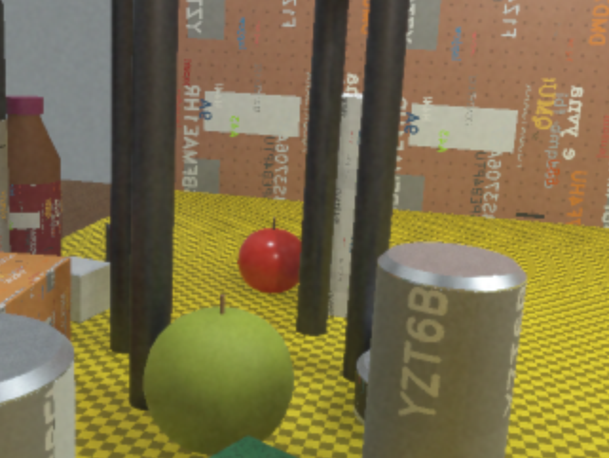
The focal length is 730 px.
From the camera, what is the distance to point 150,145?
0.392m

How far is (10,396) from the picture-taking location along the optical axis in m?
0.210

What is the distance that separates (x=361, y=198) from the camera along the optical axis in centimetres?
45.8

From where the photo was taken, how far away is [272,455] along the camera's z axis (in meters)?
0.335

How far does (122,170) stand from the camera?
47.5 cm

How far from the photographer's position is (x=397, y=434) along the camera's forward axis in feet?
1.061

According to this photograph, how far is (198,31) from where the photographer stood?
105.2cm
